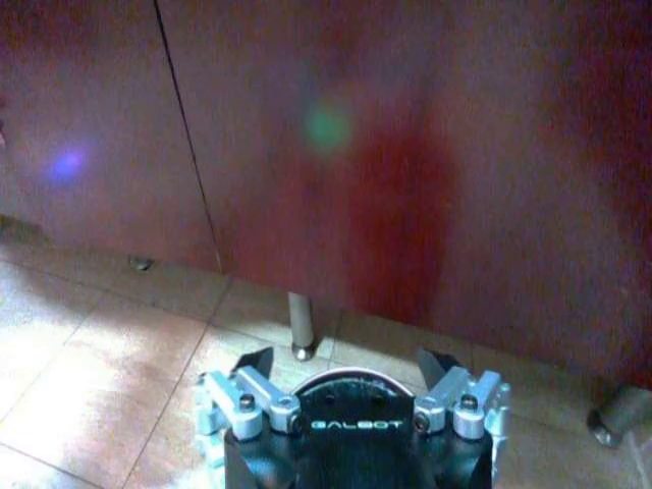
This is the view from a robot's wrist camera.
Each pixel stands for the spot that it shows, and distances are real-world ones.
The distance separating pixel x=176, y=421 and pixel x=101, y=284 is roughly 42.3 cm.
The distance separating pixel x=626, y=448 and pixel x=18, y=301 is roughly 137.4 cm.
The distance separating pixel x=100, y=464 and pixel x=136, y=357 is roughly 18.1 cm.
The distance from the camera to pixel x=100, y=464 is 61.9 cm.
The z-distance from the camera to pixel x=101, y=284 is 88.6 cm.
In this image, the depth of pixel x=176, y=421 is roughly 66.6 cm.
